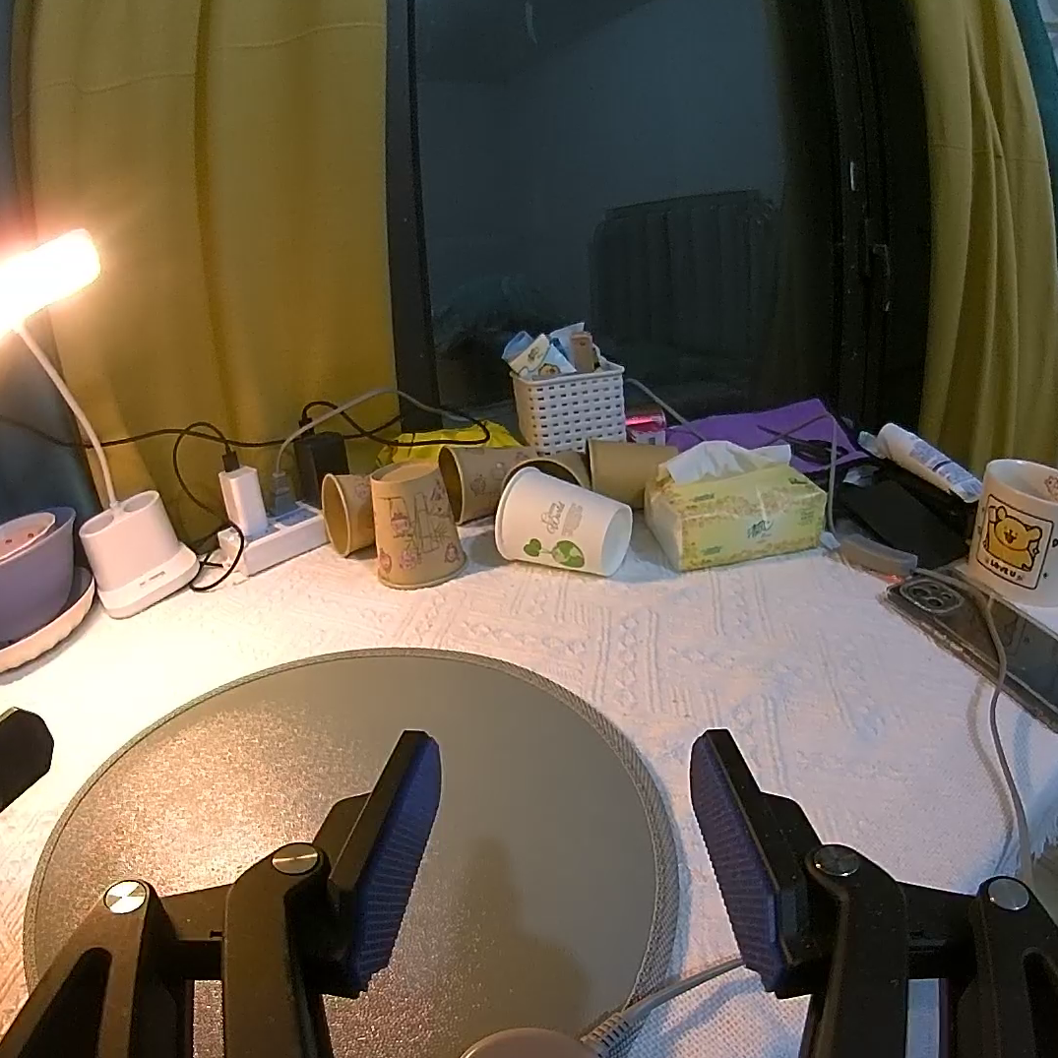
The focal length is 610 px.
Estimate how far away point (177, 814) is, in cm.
24.5
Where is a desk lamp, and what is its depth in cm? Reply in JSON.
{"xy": [138, 559], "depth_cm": 45.9}
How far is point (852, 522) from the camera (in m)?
0.463
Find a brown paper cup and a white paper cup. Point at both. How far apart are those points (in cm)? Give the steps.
Brown paper cup: at (416, 532), depth: about 43.3 cm
White paper cup: at (559, 524), depth: about 41.9 cm
Offset across the image: about 10.4 cm
Depth offset = 43.3 - 41.9 = 1.4 cm
Total distance = sqrt(offset across the image^2 + depth offset^2) = sqrt(10.4^2 + 1.4^2) = 10.5 cm
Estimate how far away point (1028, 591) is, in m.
0.341
